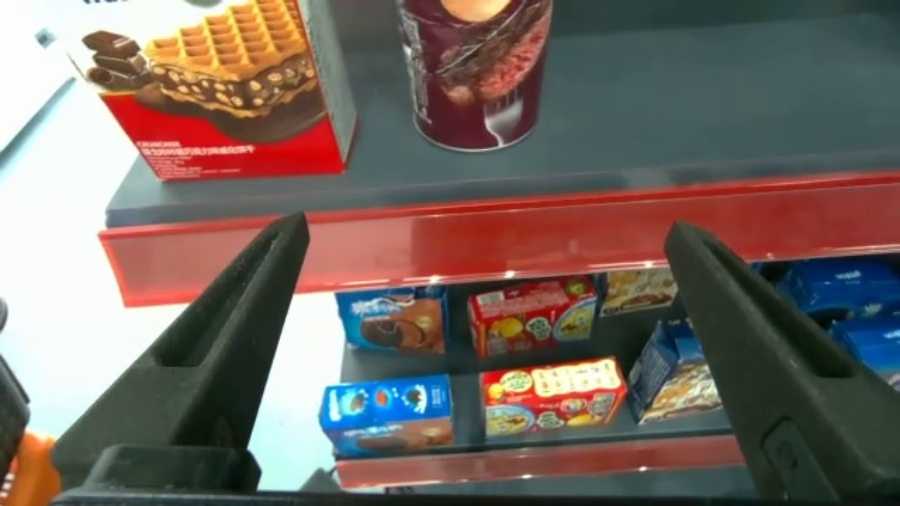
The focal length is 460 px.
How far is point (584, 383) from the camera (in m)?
0.46
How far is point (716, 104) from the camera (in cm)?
23.0
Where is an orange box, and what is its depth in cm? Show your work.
Pixel: (542, 398)
Edges: (486, 405), (627, 388)
Apparent size = √((627 - 486)² + (405 - 388)²) = 142 px
True size ≈ 14.3 cm
Distance from the camera = focal length · true size / apparent size = 460 · 14.3 / 142 = 46.3 cm
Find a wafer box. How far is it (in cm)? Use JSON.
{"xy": [217, 75], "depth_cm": 17.2}
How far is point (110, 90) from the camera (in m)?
0.18
